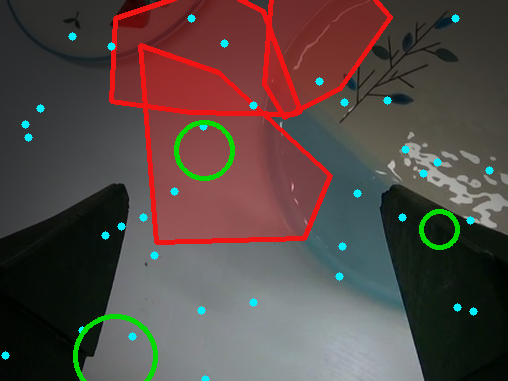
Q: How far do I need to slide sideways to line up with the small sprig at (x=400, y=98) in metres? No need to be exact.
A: right: 0.09
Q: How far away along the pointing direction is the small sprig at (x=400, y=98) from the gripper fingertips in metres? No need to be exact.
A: 0.10
